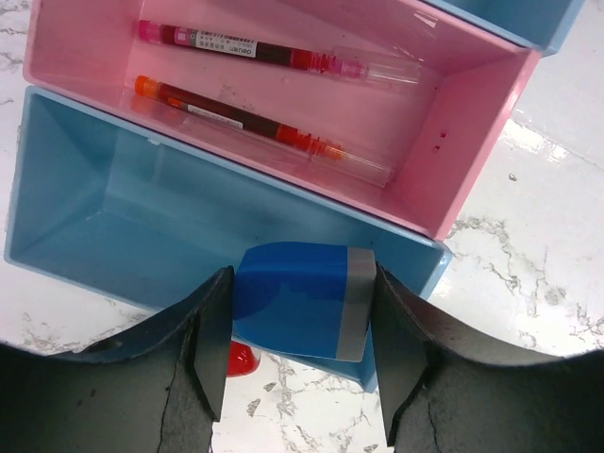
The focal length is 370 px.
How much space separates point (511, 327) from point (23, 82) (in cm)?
32.4

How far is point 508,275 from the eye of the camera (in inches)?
9.06

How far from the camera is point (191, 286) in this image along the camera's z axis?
0.18 m

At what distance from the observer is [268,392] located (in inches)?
9.98

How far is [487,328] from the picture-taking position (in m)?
0.24

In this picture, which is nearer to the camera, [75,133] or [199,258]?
[75,133]

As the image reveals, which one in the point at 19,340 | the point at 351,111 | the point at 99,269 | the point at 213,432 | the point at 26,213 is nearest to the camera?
the point at 213,432

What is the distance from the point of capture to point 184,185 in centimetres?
21.1

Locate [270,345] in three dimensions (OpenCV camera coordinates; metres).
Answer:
(-0.014, 0.045, 0.140)

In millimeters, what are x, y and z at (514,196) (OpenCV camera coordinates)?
(122, -18, 216)

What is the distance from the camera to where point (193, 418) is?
0.09 m

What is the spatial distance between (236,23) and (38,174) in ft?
0.38

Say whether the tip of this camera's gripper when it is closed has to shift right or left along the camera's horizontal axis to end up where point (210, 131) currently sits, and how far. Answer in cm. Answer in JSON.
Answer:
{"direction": "left", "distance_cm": 4.2}

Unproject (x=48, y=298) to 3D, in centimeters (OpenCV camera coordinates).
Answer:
(-16.5, 4.5, 23.3)

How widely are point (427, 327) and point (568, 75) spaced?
0.19 metres

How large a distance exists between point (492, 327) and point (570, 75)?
0.16 m

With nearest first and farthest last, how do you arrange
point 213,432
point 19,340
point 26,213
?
point 213,432
point 26,213
point 19,340

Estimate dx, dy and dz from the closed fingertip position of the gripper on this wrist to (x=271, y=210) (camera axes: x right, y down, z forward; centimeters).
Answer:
(-1.9, -2.8, 6.6)

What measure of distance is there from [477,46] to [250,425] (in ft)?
0.86

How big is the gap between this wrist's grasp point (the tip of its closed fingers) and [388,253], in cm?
6.7

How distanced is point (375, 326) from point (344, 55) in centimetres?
13.6

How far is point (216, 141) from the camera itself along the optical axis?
152 millimetres

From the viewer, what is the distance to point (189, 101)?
193mm

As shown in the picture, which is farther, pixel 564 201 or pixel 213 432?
pixel 564 201

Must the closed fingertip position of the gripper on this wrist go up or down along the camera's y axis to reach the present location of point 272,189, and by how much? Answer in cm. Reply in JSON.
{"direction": "up", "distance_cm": 4.1}

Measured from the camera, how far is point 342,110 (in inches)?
7.80

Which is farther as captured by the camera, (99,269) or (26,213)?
(99,269)
